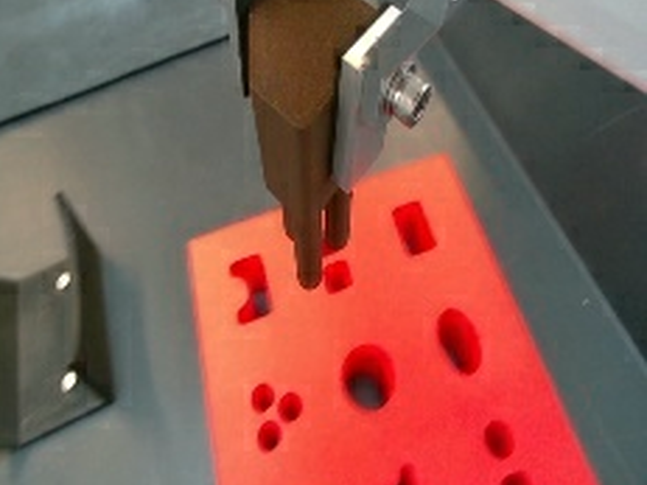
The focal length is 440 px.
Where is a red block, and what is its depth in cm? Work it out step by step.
Location: (413, 379)
Edge pixels: (214, 456), (534, 347)
Apparent span = √((534 − 214)² + (456 − 347)²) = 338 px
True span ≈ 22.8 cm
Depth = focal length × true span ÷ apparent span = 440 × 22.8 ÷ 338 = 29.7 cm
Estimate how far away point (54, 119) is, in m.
0.50
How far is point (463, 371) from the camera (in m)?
0.33
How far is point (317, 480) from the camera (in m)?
0.28
